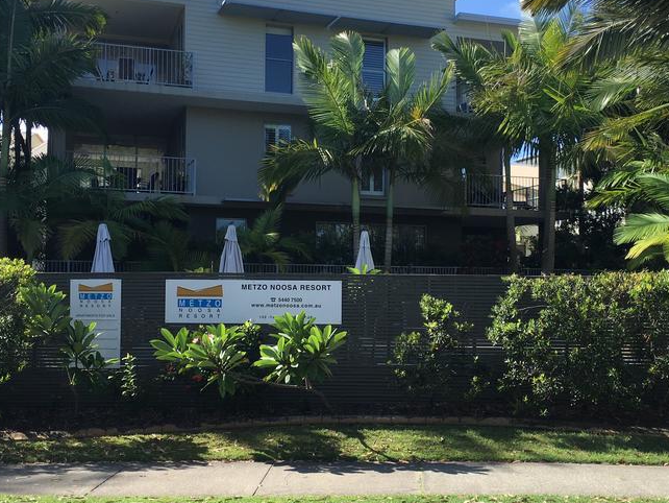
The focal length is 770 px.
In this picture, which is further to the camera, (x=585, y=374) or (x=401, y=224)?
(x=401, y=224)

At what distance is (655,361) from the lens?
8973 mm

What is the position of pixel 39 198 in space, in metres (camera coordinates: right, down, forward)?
(-6.19, -1.10, 16.48)

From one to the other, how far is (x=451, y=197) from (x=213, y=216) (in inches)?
262

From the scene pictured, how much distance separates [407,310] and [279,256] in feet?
26.0

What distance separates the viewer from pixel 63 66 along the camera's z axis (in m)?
17.2

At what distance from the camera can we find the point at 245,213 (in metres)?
21.6

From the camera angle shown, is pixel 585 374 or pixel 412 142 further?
pixel 412 142

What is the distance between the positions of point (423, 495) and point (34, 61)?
14.0 metres

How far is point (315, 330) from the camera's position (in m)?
8.90

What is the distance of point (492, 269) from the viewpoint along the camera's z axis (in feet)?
70.4

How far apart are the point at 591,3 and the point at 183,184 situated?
12.1 meters

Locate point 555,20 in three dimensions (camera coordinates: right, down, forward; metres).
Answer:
(5.30, -5.52, 18.22)

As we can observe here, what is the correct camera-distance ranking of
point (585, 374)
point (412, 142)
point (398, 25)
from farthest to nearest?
point (398, 25) > point (412, 142) > point (585, 374)

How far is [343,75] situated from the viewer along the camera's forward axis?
1768cm

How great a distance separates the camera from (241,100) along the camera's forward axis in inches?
828

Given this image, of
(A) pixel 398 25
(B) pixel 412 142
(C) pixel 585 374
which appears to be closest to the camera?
(C) pixel 585 374

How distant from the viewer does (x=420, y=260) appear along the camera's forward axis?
2145 centimetres

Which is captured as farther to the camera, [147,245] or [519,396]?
[147,245]

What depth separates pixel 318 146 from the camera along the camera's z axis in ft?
59.4

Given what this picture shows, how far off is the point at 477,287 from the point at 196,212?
12938 millimetres

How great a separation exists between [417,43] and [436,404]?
50.7ft

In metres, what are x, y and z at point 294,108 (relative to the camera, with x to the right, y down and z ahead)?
(-1.10, -3.99, 21.55)
